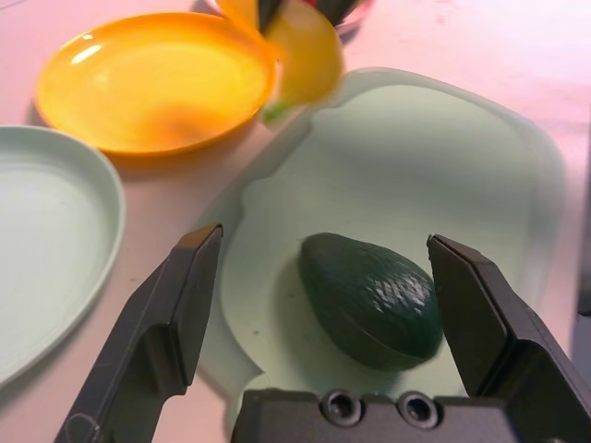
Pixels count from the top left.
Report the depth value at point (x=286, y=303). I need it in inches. 8.9 inches
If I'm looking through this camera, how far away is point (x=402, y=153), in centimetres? 30.2 centimetres
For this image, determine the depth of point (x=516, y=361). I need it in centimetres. 8.0 centimetres
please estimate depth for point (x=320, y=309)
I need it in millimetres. 194 millimetres
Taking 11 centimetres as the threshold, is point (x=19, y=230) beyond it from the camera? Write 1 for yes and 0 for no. 1
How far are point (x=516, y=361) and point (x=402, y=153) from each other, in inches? 9.5 inches
